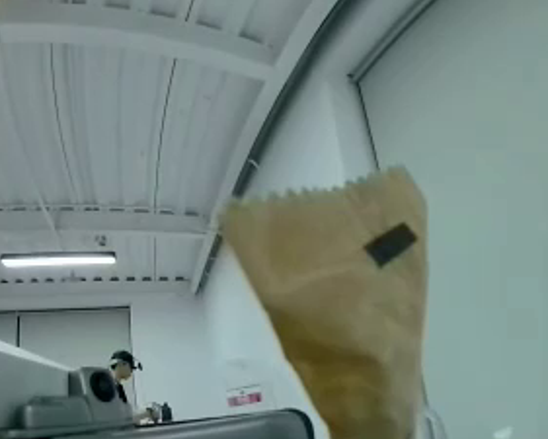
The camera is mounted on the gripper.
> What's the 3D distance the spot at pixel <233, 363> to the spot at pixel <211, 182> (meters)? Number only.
1.57
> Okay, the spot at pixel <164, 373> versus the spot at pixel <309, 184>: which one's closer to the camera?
spot at pixel <309, 184>
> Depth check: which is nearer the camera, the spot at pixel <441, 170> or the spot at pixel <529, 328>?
spot at pixel <529, 328>
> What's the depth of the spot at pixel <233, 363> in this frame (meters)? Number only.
1.62
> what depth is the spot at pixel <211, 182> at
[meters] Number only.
2.72
